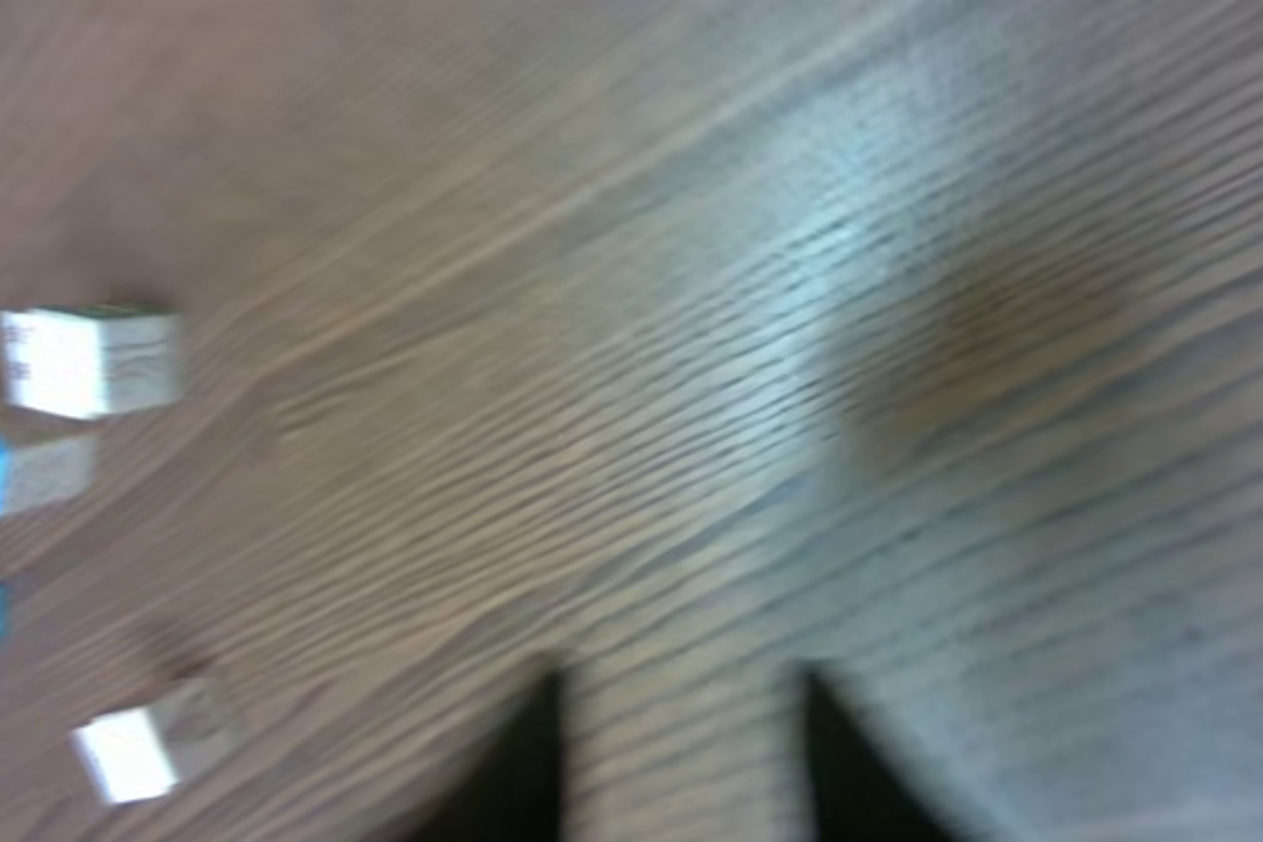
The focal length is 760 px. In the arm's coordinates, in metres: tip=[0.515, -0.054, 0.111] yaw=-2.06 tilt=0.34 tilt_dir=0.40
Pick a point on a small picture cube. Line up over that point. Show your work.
Small picture cube: pixel (92, 361)
Spot straight below the gripper: (816, 461)
Offset right in the image ≈ -0.218 m
Offset up in the image ≈ 0.021 m
Image right, in the arm's axes = (cos(yaw), sin(yaw)) = (cos(-2.06), sin(-2.06)) = (-0.470, -0.883)
Image up, in the arm's axes = (-sin(yaw), cos(yaw)) = (0.883, -0.470)
Move = offset right · image right + offset up · image up = -0.218 · (-0.470, -0.883) + 0.021 · (0.883, -0.470) = (0.121, 0.183) m
Target = tip + move = (0.515, -0.054) + (0.121, 0.183) = (0.636, 0.129) m
Distance to move = √(0.121² + 0.183²) = 0.219 m
Lined up before the move (within 0.02 m)? 0.219 ≥ 0.02, so no
